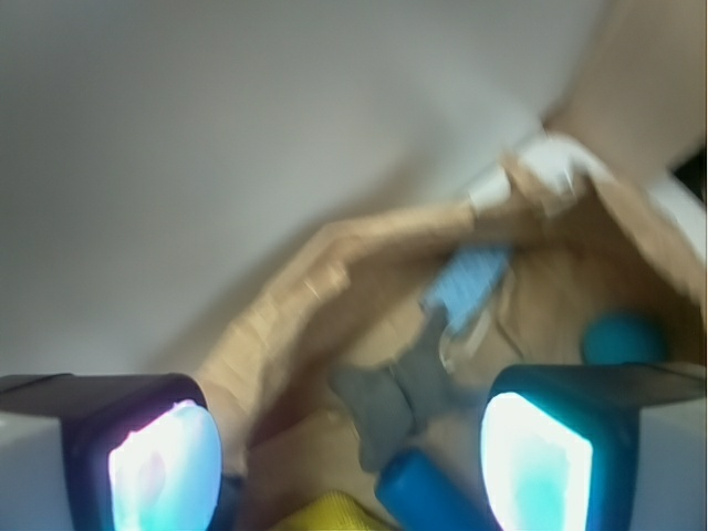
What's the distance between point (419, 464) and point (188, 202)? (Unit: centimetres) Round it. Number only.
16
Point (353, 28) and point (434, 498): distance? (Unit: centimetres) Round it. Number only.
20
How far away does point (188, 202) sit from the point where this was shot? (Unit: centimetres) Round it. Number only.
13
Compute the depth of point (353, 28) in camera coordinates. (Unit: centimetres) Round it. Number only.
12
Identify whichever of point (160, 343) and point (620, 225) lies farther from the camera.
point (160, 343)
